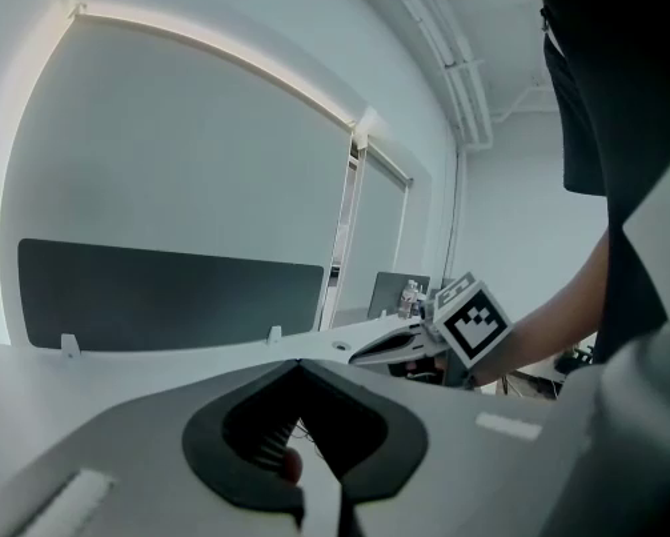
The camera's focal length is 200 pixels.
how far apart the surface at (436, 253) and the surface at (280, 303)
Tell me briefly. 173.5 cm
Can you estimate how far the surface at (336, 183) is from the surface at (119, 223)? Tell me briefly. 89.1 cm
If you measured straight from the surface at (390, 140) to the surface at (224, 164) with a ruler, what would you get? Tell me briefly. Roughly 98.2 cm in a straight line.
